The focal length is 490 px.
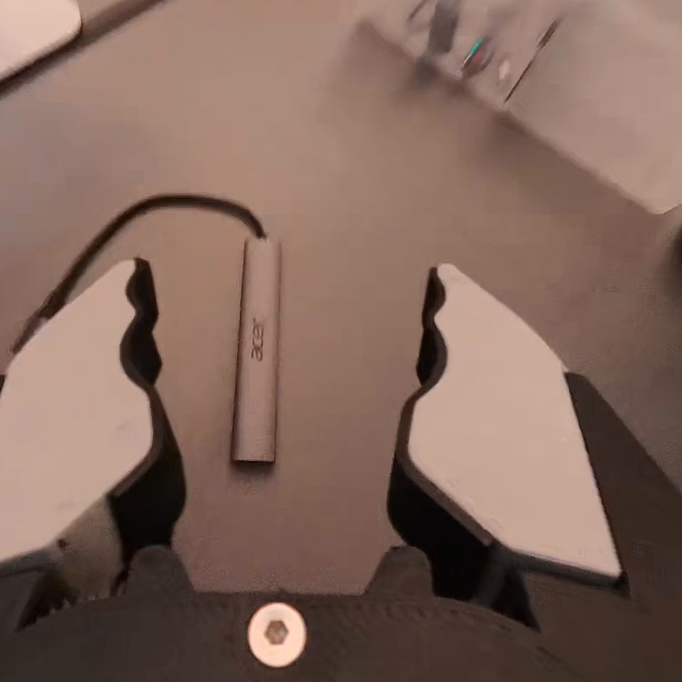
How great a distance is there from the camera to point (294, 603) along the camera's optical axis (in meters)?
0.055

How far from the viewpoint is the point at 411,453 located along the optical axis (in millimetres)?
77

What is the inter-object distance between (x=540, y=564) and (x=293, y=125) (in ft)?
1.014

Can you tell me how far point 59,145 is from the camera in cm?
27.1

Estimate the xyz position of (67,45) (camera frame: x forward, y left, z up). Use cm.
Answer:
(29.9, 18.9, 20.5)

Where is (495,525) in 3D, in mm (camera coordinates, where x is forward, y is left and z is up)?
(69, -20, -23)

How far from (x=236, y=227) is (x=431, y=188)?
0.435ft

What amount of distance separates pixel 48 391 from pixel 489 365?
79mm

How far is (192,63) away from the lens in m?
0.314

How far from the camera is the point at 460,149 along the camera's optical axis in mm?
337

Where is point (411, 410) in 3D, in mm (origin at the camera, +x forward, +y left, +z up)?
(84, -11, -11)

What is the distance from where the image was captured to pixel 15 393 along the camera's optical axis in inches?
3.15

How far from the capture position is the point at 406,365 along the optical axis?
0.274 metres

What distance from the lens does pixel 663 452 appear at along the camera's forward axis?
29.0 centimetres

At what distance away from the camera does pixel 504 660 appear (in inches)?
2.09
